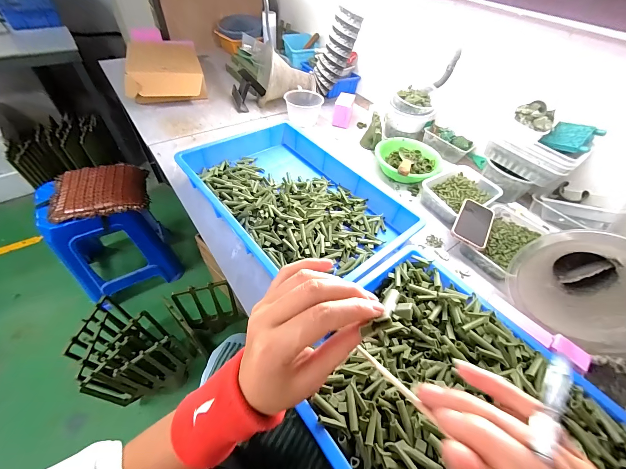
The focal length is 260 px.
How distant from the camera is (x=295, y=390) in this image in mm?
192

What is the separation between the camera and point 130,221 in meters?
1.114

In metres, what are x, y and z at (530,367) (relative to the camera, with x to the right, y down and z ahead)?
(0.330, 0.201, 0.400)

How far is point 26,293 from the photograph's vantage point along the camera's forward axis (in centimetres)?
123.8

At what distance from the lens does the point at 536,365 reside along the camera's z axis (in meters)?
0.398

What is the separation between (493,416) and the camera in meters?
0.140

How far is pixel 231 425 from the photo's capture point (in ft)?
0.680

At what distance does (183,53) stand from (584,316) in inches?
59.70

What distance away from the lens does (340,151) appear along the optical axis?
3.070 ft

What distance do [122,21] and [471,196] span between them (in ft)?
6.948

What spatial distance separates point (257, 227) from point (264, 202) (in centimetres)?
8.6

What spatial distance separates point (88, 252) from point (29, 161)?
57.0cm

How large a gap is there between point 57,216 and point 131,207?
0.217 m

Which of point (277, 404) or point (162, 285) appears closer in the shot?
point (277, 404)

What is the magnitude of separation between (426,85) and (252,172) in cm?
73.2

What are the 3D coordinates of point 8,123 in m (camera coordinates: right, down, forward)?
(-1.757, -0.639, 1.531)

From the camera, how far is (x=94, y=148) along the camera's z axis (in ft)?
4.956

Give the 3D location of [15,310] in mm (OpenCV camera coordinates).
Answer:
(-1381, 354, 1232)

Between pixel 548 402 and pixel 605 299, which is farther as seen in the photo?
pixel 605 299

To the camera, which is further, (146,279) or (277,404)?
(146,279)

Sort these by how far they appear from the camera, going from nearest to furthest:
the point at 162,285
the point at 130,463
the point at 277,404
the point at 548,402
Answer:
the point at 277,404 < the point at 130,463 < the point at 548,402 < the point at 162,285

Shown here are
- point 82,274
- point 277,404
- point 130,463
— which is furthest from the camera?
point 82,274

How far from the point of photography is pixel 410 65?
100.9 cm
